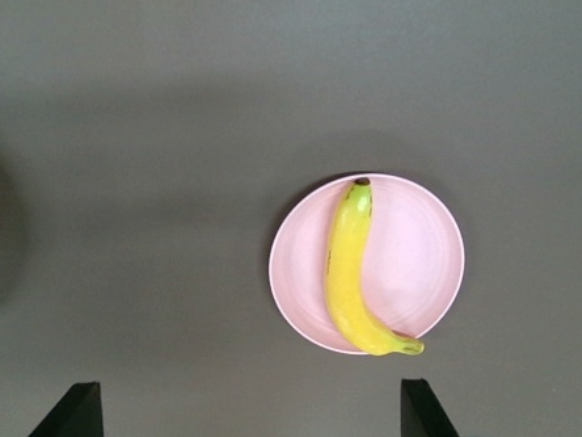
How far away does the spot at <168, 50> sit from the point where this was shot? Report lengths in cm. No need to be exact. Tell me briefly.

I'd say 46 centimeters.

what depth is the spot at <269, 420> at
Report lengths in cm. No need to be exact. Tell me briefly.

Somewhere near 60 centimeters.

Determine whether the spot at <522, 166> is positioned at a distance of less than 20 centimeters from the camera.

no

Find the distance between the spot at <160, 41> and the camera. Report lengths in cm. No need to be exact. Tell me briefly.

Roughly 46 centimeters.

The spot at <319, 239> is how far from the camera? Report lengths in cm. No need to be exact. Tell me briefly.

It's roughly 52 centimeters from the lens.

